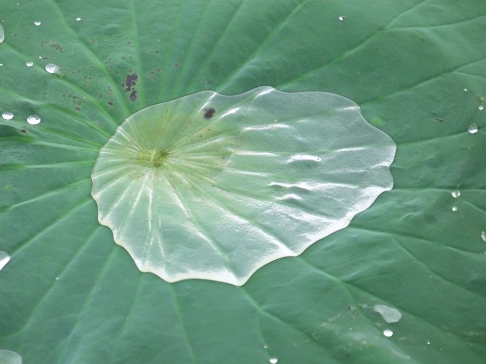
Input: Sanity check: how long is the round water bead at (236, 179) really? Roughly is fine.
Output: 12 cm.
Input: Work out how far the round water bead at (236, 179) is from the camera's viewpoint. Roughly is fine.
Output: 33 cm.
